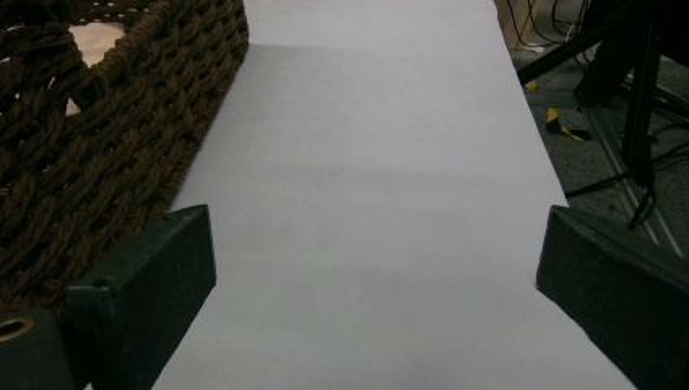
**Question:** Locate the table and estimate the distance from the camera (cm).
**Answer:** [374, 163], 20.1 centimetres

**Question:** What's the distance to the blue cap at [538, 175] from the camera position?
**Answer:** I'd need a view that shows the blue cap, and this one doesn't.

